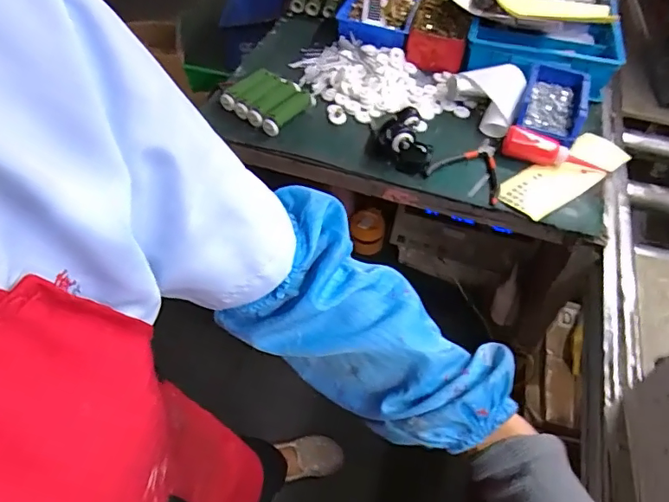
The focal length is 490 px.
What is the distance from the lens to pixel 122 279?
210mm

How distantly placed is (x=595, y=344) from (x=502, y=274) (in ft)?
0.78

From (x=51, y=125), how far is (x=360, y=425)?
4.087 ft

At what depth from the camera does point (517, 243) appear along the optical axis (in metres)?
1.06

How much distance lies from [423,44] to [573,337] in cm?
70.4

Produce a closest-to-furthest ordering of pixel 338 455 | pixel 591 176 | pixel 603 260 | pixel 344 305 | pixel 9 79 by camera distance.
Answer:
pixel 9 79, pixel 344 305, pixel 603 260, pixel 591 176, pixel 338 455

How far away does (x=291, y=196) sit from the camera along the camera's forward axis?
344 millimetres

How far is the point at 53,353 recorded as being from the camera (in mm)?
188

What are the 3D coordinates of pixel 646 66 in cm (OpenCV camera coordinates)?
(65.5, -38.8, 100.5)

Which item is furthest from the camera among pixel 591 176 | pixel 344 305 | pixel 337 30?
pixel 337 30

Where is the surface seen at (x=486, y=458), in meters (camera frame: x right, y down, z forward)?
(0.101, 0.136, 0.323)

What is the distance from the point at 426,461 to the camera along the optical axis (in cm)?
123.2

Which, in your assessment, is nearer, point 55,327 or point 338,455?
point 55,327

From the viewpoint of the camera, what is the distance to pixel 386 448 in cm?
127.6

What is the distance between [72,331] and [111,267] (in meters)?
0.03

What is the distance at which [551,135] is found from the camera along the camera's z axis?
0.81 meters

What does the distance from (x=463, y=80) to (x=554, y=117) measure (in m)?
0.17

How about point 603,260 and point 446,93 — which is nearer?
point 603,260

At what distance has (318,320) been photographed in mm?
333

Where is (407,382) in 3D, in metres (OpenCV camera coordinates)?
(0.049, 0.088, 0.329)

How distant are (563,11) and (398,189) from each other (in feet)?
1.94

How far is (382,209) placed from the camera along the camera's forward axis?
1.14 m

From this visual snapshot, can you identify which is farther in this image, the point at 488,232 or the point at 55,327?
the point at 488,232
